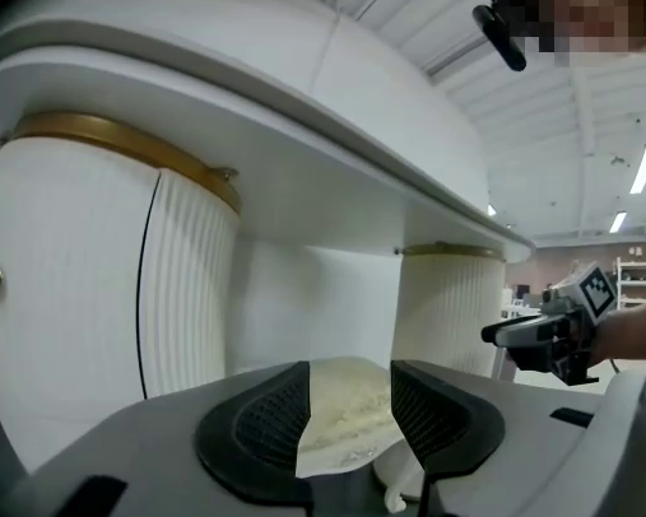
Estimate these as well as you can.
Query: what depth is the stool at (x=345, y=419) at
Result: 22.7 cm
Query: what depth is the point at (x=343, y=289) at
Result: 73.2 cm
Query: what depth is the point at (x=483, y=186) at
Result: 150.2 cm
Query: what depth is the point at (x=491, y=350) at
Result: 32.1 cm
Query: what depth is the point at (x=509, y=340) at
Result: 15.2 cm
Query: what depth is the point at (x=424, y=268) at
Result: 40.2 cm
